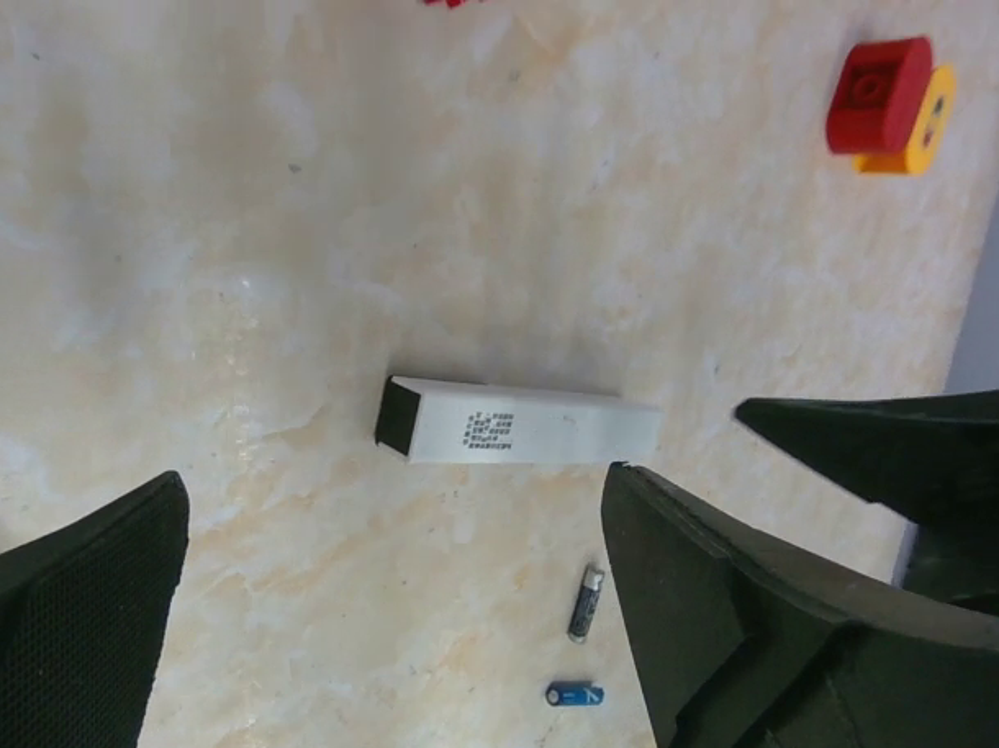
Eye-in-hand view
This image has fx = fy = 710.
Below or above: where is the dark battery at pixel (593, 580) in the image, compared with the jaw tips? Below.
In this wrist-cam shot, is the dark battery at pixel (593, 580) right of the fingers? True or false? True.
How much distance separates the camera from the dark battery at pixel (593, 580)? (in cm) 38.3 centimetres.
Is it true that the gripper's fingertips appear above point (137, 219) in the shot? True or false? False.
